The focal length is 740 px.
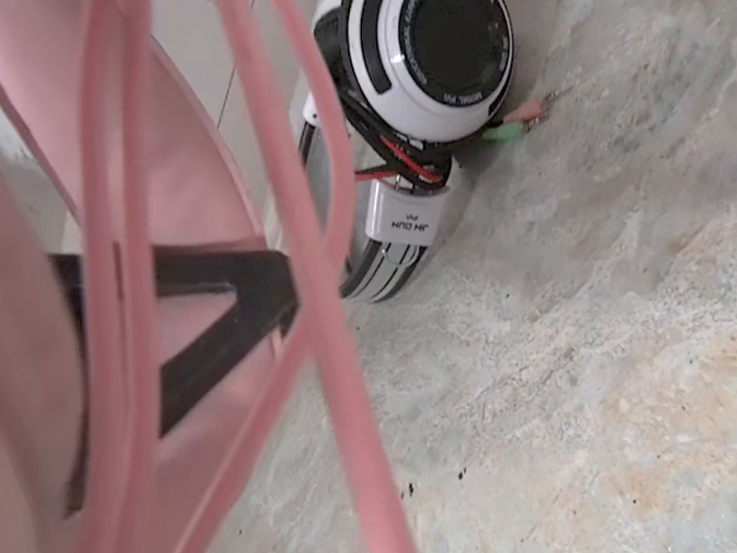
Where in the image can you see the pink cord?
(381, 516)

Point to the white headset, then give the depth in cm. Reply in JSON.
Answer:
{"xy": [424, 60], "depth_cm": 39.4}

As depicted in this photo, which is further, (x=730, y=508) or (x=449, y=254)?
(x=449, y=254)

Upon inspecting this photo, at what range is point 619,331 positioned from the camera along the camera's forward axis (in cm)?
31.9

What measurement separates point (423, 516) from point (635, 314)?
0.170 meters

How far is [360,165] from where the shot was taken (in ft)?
1.547

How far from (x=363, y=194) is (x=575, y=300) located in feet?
0.526

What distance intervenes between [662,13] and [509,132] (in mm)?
110

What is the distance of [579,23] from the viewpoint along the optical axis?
1.317ft

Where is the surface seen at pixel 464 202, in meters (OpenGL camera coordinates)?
(0.062, 0.041, -0.457)

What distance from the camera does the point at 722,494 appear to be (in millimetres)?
253

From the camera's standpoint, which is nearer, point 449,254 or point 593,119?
point 593,119

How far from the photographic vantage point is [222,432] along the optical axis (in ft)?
0.734

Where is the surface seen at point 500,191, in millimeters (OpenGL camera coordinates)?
(79, 45, -425)

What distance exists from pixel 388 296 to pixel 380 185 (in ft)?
0.288

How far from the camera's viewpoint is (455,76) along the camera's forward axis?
40.1 centimetres

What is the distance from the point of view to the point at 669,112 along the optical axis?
32.6cm

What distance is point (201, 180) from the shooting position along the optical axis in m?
0.232
